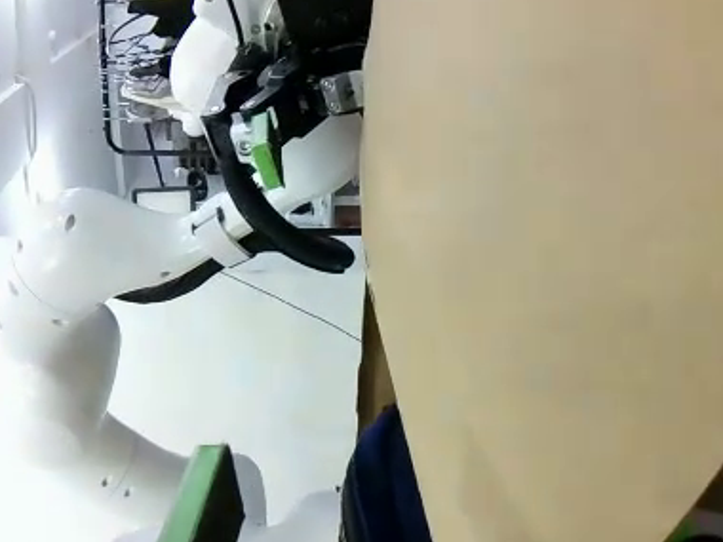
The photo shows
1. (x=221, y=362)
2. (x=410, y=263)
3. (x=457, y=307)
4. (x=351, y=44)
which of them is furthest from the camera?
(x=221, y=362)

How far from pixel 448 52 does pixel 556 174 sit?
3.17 inches

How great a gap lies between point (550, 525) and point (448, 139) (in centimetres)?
10.9

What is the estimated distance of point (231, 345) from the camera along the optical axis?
1.76 metres

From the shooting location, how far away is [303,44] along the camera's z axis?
0.36 metres

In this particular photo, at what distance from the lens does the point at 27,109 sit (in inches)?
147.57

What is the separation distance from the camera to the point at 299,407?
1762mm

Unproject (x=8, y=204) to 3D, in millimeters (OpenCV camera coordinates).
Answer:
(-1974, -356, 3507)

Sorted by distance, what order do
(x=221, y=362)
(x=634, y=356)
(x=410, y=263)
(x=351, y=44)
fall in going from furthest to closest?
(x=221, y=362), (x=351, y=44), (x=410, y=263), (x=634, y=356)

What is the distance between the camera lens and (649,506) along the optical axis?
94 millimetres

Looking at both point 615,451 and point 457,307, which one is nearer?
point 615,451

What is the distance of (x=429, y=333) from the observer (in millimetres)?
204

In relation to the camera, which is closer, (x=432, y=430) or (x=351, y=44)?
(x=432, y=430)

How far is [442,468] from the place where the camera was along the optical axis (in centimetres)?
18.5

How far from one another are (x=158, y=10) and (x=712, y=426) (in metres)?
1.83

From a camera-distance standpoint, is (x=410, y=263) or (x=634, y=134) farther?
(x=410, y=263)

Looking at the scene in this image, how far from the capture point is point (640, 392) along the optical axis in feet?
0.32

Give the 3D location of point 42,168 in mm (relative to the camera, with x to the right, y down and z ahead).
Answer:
(-2037, -637, 4058)

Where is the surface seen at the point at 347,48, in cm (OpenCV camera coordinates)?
(-0.9, -11.9, 35.9)

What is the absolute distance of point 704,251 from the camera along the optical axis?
0.09m

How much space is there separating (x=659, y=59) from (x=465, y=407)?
102mm

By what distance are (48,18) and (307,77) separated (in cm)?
443.3

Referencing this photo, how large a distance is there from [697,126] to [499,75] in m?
0.07
